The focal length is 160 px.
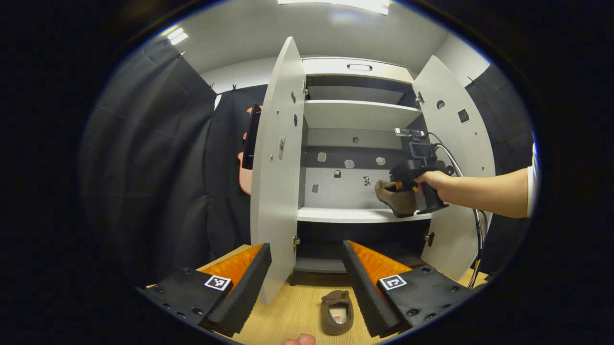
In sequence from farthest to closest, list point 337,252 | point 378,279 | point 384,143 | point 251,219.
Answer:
1. point 384,143
2. point 337,252
3. point 251,219
4. point 378,279

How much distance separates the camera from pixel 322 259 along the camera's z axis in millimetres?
502

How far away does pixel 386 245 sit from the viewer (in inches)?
22.56

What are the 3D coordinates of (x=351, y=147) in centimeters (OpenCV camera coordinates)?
(23.2, -16.4, 74.4)

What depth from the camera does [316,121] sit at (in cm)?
71.1

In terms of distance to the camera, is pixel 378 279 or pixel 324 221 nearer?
pixel 378 279

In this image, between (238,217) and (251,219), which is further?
(238,217)

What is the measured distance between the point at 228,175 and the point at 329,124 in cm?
79.9

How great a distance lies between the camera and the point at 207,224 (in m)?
0.855

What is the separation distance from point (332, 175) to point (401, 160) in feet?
1.267

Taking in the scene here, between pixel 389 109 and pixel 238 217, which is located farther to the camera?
pixel 238 217

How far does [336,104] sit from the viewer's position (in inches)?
20.83

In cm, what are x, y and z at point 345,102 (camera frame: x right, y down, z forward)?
(15.1, -31.7, 51.4)

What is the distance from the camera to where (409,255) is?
42.8 cm

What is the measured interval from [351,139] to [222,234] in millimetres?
1107

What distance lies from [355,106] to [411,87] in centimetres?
31.6

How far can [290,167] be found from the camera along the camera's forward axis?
379 millimetres

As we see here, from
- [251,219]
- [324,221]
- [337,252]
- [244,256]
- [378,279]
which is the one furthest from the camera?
[337,252]

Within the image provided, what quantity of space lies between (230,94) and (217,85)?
0.294m

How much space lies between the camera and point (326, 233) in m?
0.695

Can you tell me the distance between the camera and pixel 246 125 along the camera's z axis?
1.023 meters

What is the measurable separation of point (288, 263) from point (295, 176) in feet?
0.970

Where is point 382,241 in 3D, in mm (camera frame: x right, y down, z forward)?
(386, 374, 637)
